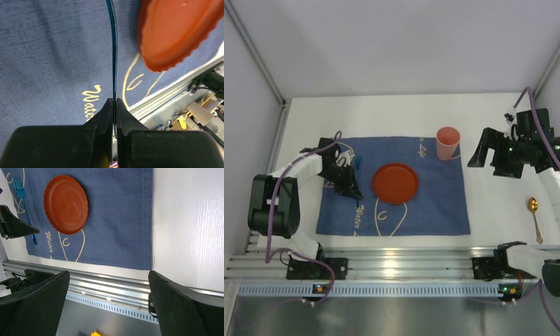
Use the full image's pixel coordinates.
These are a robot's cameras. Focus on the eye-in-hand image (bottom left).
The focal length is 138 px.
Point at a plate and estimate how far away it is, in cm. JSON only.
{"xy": [65, 204], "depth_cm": 43.7}
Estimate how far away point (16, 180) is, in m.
0.493
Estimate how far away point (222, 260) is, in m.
0.313
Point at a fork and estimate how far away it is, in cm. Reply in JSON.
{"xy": [23, 199], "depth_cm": 51.3}
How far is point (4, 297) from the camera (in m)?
0.073
